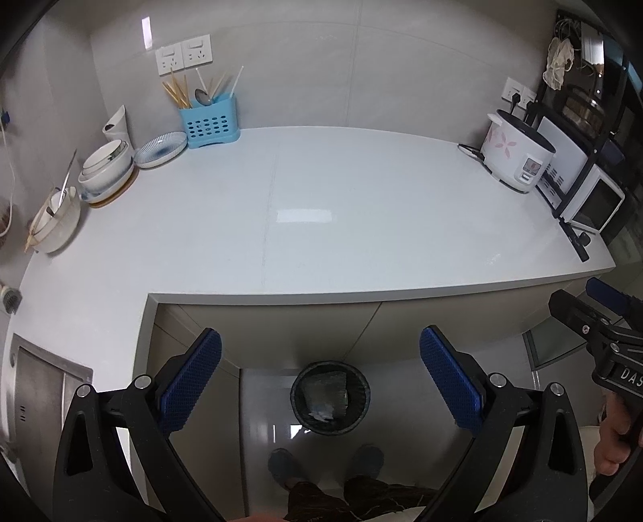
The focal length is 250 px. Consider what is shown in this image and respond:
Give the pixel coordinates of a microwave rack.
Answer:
(577,184)

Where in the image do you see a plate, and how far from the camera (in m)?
[161, 145], 0.592 m

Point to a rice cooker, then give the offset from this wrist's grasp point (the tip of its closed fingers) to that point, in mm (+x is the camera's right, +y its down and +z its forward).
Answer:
(517, 155), offset (564, -344, 353)

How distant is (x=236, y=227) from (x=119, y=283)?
254 millimetres

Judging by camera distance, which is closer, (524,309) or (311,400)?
(524,309)

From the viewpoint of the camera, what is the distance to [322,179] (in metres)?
0.511

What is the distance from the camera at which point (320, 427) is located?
0.743 metres

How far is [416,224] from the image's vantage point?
451 millimetres

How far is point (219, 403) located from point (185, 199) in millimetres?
643

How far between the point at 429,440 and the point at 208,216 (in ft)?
4.124

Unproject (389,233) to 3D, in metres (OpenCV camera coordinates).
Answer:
(0.126, -0.055, 0.431)

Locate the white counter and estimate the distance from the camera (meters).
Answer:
[322,209], 0.458 meters

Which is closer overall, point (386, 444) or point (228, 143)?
point (228, 143)

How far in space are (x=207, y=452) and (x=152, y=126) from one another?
1.017 m

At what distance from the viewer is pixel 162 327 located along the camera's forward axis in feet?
1.368

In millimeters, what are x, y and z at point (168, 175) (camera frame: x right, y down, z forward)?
(-387, -228, 524)

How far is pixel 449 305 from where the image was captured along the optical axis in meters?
0.479

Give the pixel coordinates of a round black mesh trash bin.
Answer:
[330,398]

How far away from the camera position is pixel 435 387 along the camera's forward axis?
1013mm

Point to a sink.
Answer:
[36,402]

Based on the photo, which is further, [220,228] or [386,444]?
[386,444]

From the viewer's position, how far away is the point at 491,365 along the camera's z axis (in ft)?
3.470

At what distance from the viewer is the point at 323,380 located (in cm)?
88.3
